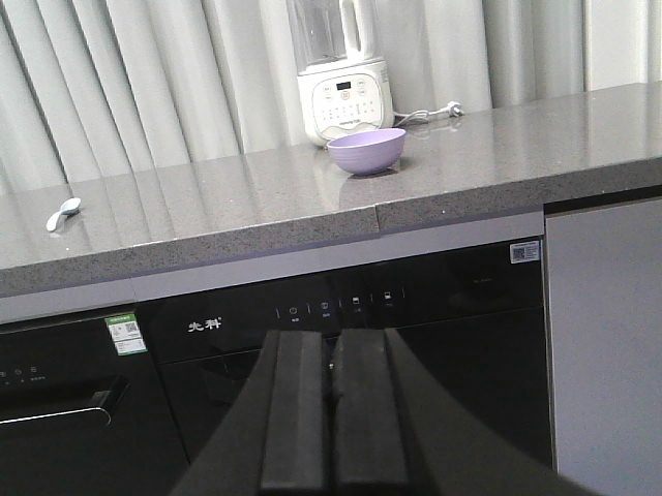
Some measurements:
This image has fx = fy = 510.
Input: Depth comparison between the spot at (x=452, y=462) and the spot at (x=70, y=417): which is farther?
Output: The spot at (x=70, y=417).
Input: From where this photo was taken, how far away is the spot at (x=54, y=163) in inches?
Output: 53.5 in.
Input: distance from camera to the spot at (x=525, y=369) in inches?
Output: 31.0 in.
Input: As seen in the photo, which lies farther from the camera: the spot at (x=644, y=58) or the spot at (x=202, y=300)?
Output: The spot at (x=644, y=58).
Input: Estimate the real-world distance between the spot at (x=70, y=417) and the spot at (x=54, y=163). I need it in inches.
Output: 32.2 in.
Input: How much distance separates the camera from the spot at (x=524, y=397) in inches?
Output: 31.6 in.
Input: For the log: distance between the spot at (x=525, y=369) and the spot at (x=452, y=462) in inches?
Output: 31.2 in.
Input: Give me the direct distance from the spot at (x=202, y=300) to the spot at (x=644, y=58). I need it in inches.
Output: 45.9 in.
